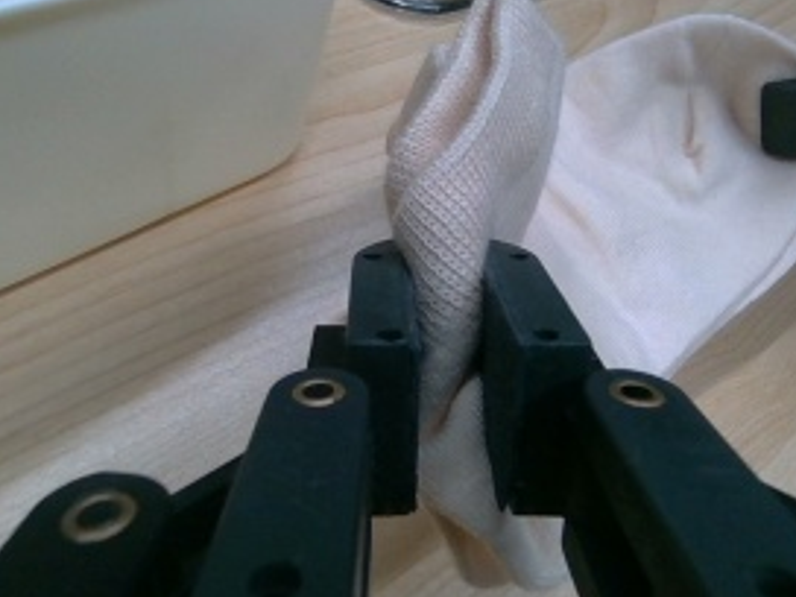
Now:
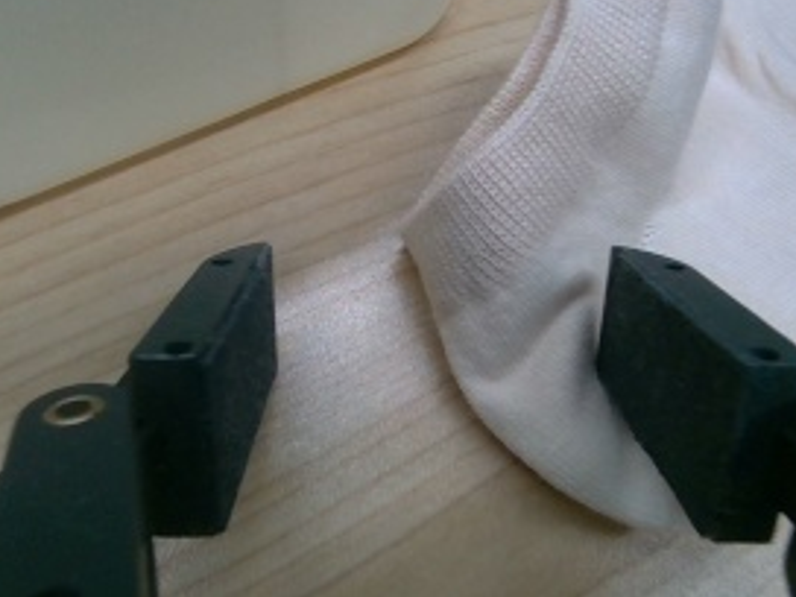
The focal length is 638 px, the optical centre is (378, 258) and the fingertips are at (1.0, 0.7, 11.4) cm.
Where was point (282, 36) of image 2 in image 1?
[169, 168]
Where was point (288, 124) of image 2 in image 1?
[174, 236]
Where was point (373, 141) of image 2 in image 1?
[245, 248]
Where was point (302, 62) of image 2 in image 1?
[186, 187]
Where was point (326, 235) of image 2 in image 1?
[208, 325]
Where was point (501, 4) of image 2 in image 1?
[343, 132]
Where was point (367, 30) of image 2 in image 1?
[237, 163]
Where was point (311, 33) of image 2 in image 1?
[193, 170]
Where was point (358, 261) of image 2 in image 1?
[234, 345]
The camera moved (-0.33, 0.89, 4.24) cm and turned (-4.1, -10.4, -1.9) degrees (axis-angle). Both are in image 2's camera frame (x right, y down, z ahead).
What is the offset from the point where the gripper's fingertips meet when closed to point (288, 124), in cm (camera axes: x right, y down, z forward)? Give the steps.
Match in image 1: (174, 236)
Lens distortion: small
With the camera's turn undone = (174, 236) rotated by (4.1, 10.4, 1.9) degrees = (297, 187)
Shift in y = 187 - 124 = 63 px
Pixels from centre = 187 - 258 = -71 px
Depth = (focal length * move down - pixels from centre * move ahead) / shift = (638 * 0.89 - (-71) * 4.24) / 63 = (567.82 - (-301.04)) / 63 = 868.86 / 63 = 13.8 cm
Right of the camera = (x - centre x) * depth / focal length = (288 - 378) * 13.8 / 638 = -1.9 cm
Down from the camera = (y - centre y) * depth / focal length = (124 - 258) * 13.8 / 638 = -2.9 cm
Offset = (right, down, depth) - fingertips = (-1.9, -2.9, 13.8) - (1.0, 0.7, 11.4) = (-2.9, -3.6, 2.4) cm
Would closing now pinch that exact spot? no
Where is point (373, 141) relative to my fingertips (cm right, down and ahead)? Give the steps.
Match in image 1: (245, 248)
Lens distortion: small
With the camera's turn undone = (245, 248) rotated by (4.1, 10.4, 1.9) degrees = (364, 200)
Shift in y = 200 - 141 = 59 px
Pixels from centre = 200 - 258 = -58 px
Depth = (focal length * move down - pixels from centre * move ahead) / shift = (638 * 0.89 - (-58) * 4.24) / 59 = (567.82 - (-245.92)) / 59 = 813.74 / 59 = 13.8 cm
Right of the camera = (x - centre x) * depth / focal length = (373 - 378) * 13.8 / 638 = -0.1 cm
Down from the camera = (y - centre y) * depth / focal length = (141 - 258) * 13.8 / 638 = -2.5 cm
Offset = (right, down, depth) - fingertips = (-0.1, -2.5, 13.8) - (1.0, 0.7, 11.4) = (-1.1, -3.2, 2.4) cm
Would closing now pinch that exact spot? no
